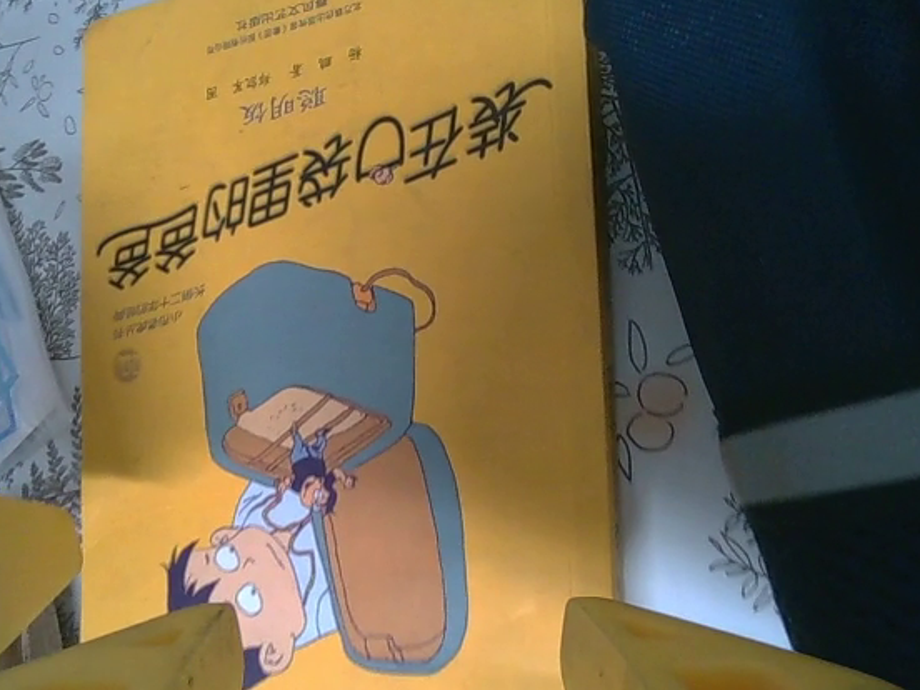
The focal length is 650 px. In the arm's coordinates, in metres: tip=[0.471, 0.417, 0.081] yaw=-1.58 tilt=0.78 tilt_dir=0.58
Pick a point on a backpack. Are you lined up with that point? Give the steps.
Backpack: pixel (755, 200)
Going straight down, the gripper lands at: (504, 592)
Gap right in the picture ≈ 0.051 m
Gap up in the picture ≈ 0.059 m
Picture right, in the arm's axes = (cos(yaw), sin(yaw)) = (cos(-1.58), sin(-1.58)) = (-0.009, -1.000)
Picture up, in the arm's axes = (-sin(yaw), cos(yaw)) = (1.000, -0.009)
Move = gap right · picture right + gap up · picture up = 0.051 · (-0.009, -1.000) + 0.059 · (1.000, -0.009) = (0.059, -0.052) m
Goal = tip + move = (0.471, 0.417) + (0.059, -0.052) = (0.530, 0.365) m
Distance to move = √(0.059² + (-0.052)²) = 0.079 m
Lined up (within 0.02 m)? 0.079 ≥ 0.02, so no
